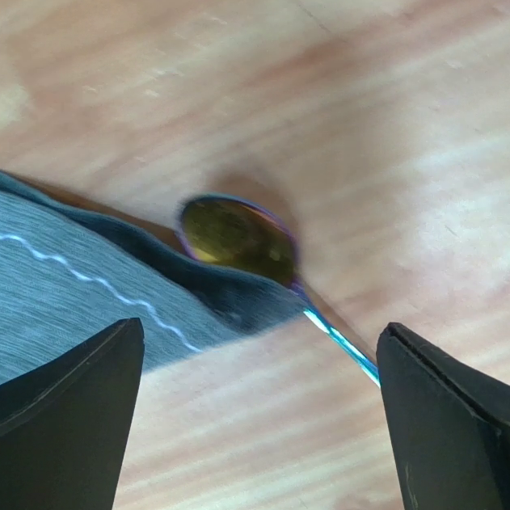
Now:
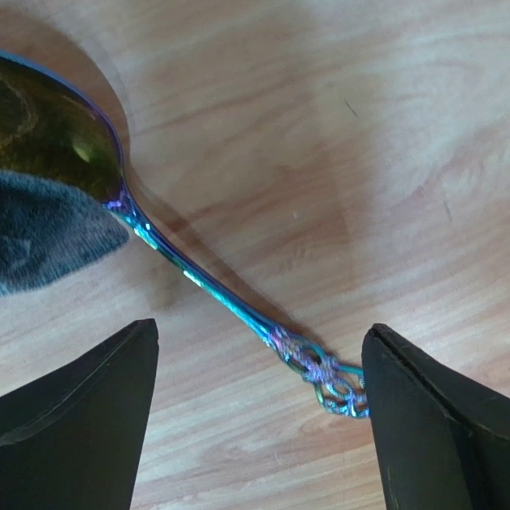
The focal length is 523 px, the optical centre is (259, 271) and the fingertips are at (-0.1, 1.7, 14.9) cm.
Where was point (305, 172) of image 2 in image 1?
[420, 273]
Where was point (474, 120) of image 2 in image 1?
out of view
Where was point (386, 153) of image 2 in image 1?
[479, 261]
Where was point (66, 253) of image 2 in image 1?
[268, 315]
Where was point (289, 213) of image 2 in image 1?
[409, 302]
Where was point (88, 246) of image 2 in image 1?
[283, 311]
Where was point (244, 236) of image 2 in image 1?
[376, 318]
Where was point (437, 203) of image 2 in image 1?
out of view
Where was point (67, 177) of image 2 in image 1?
[265, 273]
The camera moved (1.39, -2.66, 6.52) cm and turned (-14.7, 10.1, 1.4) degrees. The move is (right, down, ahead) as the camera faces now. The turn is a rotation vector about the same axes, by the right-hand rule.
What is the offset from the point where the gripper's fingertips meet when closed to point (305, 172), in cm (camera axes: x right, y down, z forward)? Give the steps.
Match in image 1: (420, 273)
Lens distortion: small
Without the rotation = (420, 273) rotated by (14.7, -10.1, -1.4) degrees = (325, 135)
Disparity in y = 135 - 172 = -37 px
Pixels from centre = 135 - 271 = -136 px
Depth = (focal length * move down - pixels from centre * move ahead) / disparity = (523 * (-2.66) - (-136) * 6.52) / (-37) = (-1391.18 - (-886.72)) / (-37) = -504.46 / (-37) = 13.6 cm
Right of the camera = (x - centre x) * depth / focal length = (305 - 259) * 13.6 / 523 = 1.2 cm
Down from the camera = (y - centre y) * depth / focal length = (172 - 271) * 13.6 / 523 = -2.6 cm
Offset = (right, down, depth) - fingertips = (1.2, -2.6, 13.6) - (-0.1, 1.7, 14.9) = (1.3, -4.3, -1.3) cm
If I closed now, would that point be between the fingertips? no
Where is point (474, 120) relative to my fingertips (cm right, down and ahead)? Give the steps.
Match in image 1: out of view, so can't triangulate
Depth ~ 13.3 cm
Right of the camera = (x - centre x) * depth / focal length = (474 - 259) * 13.3 / 523 = 5.5 cm
Down from the camera = (y - centre y) * depth / focal length = (120 - 271) * 13.3 / 523 = -3.8 cm
Offset = (right, down, depth) - fingertips = (5.5, -3.8, 13.3) - (-0.1, 1.7, 14.9) = (5.6, -5.5, -1.6) cm
If I closed now, would that point be between the fingertips? no
